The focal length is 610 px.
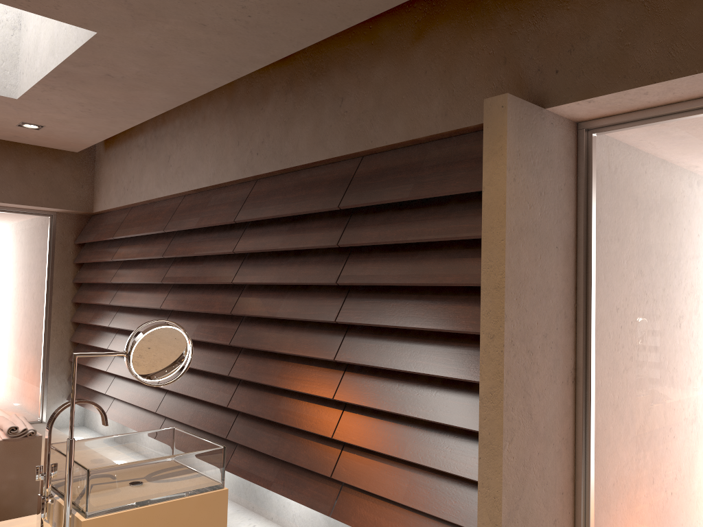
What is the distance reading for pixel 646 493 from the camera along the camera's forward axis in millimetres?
2221

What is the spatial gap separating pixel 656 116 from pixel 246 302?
240 centimetres

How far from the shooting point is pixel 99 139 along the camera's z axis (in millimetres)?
5004

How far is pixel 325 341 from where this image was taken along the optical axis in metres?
3.12

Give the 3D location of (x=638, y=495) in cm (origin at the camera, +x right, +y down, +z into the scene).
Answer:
(106, 86, 224)

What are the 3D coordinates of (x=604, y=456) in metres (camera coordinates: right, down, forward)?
(0.97, 0.74, 2.34)

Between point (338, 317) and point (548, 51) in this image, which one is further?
point (338, 317)

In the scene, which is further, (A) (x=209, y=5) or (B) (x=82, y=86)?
(B) (x=82, y=86)

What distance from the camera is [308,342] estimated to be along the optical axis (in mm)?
3211

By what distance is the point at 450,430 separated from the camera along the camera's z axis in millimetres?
2550

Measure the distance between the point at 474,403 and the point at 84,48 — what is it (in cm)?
257

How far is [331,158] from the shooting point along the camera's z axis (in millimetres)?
3240

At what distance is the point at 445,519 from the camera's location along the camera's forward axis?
244 cm

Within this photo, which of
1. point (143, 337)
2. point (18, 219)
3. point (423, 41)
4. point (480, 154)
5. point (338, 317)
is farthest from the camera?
point (18, 219)

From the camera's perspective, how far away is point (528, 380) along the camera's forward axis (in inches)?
86.0

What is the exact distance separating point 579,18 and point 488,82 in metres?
0.42

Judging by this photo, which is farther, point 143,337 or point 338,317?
point 338,317

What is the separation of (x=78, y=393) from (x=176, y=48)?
3.92m

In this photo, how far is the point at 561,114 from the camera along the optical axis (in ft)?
7.77

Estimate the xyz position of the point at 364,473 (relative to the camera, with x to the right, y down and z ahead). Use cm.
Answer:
(6, 98, 284)

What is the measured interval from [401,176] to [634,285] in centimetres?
110

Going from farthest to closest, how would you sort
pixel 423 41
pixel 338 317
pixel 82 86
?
pixel 82 86 > pixel 338 317 > pixel 423 41

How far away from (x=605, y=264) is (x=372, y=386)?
1165 mm
